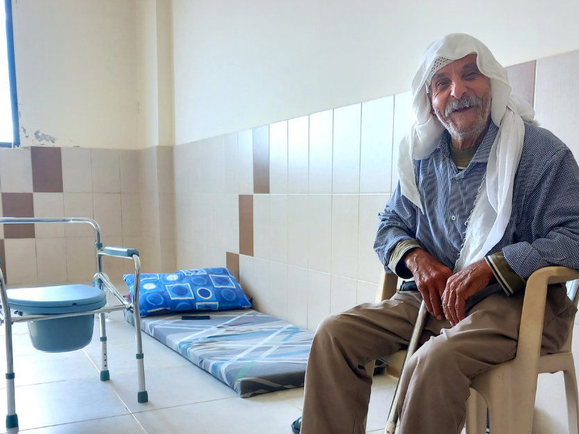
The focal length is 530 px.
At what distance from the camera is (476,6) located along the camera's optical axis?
1805 mm

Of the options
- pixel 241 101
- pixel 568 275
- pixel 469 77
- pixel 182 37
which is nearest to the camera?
pixel 568 275

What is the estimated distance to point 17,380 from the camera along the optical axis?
2.24 m

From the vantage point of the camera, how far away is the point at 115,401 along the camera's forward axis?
6.56 feet

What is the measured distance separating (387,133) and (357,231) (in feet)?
1.54

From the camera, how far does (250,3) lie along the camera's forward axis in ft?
10.5

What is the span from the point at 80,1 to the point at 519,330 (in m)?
4.60

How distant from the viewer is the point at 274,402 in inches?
77.9

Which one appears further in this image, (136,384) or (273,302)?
(273,302)

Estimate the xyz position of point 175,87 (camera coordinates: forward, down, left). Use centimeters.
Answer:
(436, -106, 93)

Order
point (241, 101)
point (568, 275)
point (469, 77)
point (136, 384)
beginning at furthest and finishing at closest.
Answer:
point (241, 101), point (136, 384), point (469, 77), point (568, 275)

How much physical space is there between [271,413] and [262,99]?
1890 millimetres

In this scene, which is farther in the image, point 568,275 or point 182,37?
point 182,37

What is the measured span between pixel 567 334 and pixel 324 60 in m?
1.81

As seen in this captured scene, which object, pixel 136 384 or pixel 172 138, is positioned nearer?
pixel 136 384

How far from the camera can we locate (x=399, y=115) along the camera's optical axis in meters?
2.12

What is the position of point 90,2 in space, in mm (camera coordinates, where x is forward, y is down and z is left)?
(4594, -1829, 1688)

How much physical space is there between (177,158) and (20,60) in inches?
58.8

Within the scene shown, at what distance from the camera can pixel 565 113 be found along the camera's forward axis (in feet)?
5.11

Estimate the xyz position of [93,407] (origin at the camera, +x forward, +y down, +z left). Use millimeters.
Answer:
(1949, 688, 706)

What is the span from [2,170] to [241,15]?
2458 mm

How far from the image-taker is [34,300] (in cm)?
182

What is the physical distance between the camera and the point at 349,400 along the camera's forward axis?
50.3 inches
